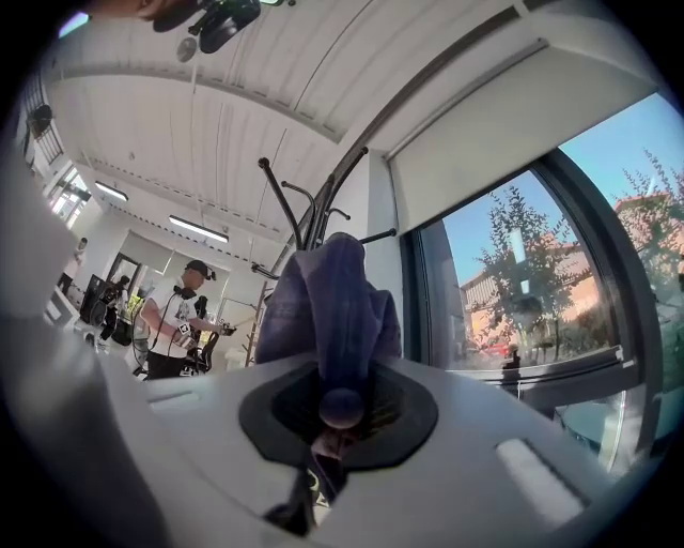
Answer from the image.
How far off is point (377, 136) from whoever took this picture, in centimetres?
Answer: 100.5
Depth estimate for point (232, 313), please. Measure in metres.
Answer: 3.040
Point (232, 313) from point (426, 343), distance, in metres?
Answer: 3.770
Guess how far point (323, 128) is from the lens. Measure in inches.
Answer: 43.9
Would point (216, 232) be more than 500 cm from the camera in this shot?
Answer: No.
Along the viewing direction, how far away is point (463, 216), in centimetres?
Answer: 58.3
